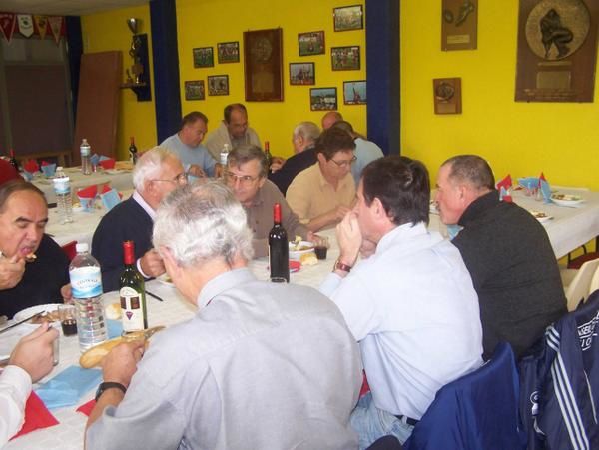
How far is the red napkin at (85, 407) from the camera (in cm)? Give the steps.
Endpoints: (93, 399), (84, 415)
Physical size ~ 4.8 cm
Size in pixels = sqrt((93 - 84)**2 + (415 - 399)**2) = 18 px
Focal length ~ 600 px
Depth = focal length * physical size / size in pixels = 600 * 4.8 / 18 = 160.0 cm
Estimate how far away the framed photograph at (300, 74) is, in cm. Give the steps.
Endpoints: (288, 73), (315, 73)
Physical size ~ 28.9 cm
Size in pixels = 315 - 288 = 27 px
Depth = focal length * physical size / size in pixels = 600 * 28.9 / 27 = 642.2 cm
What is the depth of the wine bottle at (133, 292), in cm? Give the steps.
Endpoints: (127, 240), (135, 332)
Physical size ~ 30.1 cm
Size in pixels = sqrt((135 - 127)**2 + (332 - 240)**2) = 92 px
Depth = focal length * physical size / size in pixels = 600 * 30.1 / 92 = 196.3 cm
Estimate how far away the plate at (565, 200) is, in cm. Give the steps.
Endpoints: (551, 199), (583, 201)
Physical size ~ 22.5 cm
Size in pixels = sqrt((583 - 551)**2 + (201 - 199)**2) = 32 px
Depth = focal length * physical size / size in pixels = 600 * 22.5 / 32 = 421.9 cm
